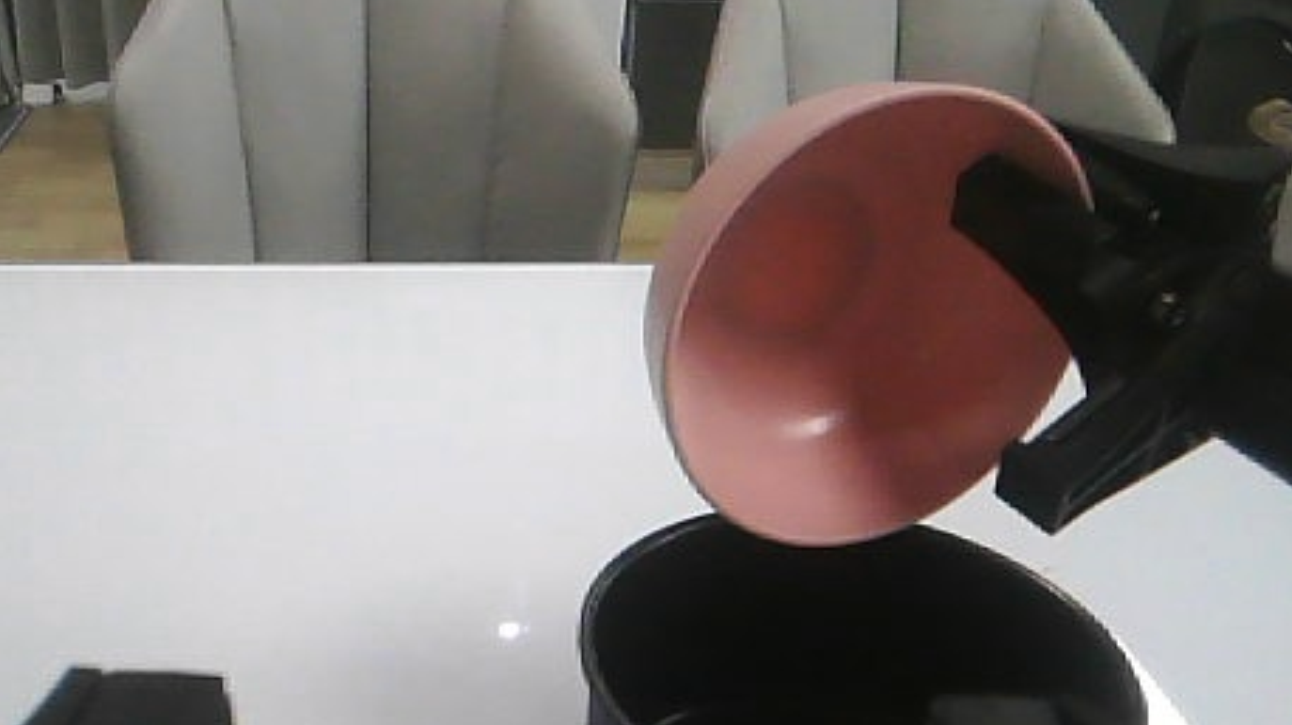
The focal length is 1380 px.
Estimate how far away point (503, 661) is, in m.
0.55
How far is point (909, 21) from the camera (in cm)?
140.6
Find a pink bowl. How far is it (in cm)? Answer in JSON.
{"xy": [847, 359], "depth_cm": 42.0}
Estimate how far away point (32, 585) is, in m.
0.58
